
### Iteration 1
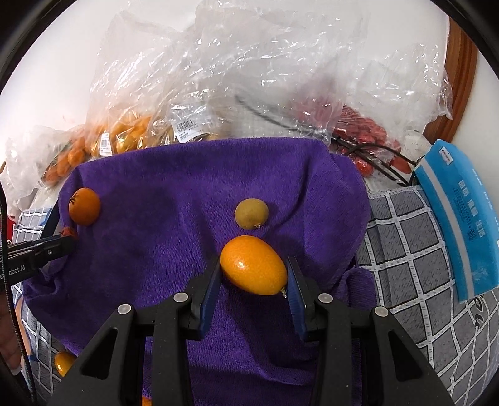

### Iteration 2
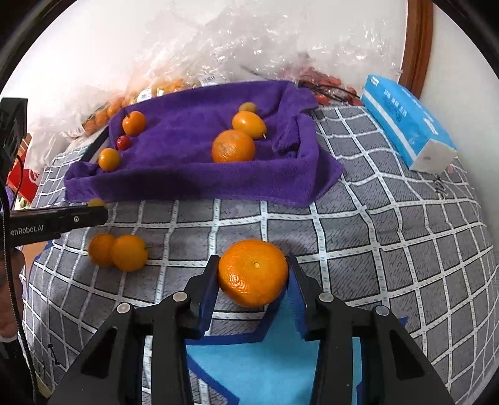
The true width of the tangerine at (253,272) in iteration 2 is 3.9 cm.
